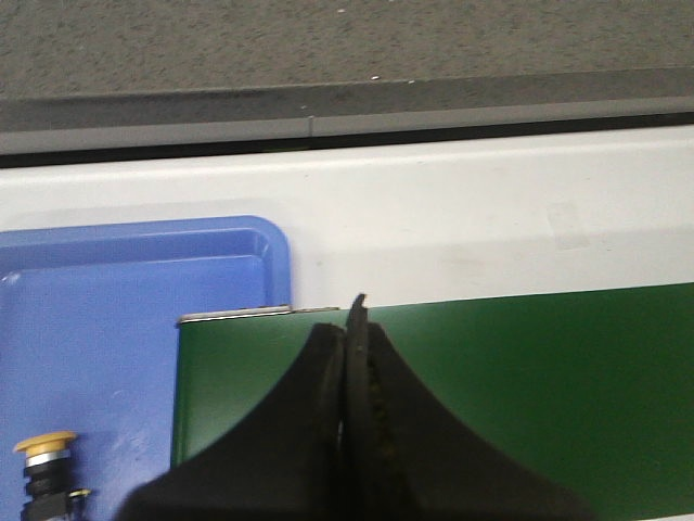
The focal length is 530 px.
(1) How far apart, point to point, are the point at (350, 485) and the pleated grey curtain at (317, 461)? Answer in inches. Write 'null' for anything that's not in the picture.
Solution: null
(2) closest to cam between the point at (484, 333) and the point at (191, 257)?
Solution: point at (484, 333)
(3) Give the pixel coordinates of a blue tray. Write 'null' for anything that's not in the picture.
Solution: (140, 271)
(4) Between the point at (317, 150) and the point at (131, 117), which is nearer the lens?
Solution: point at (131, 117)
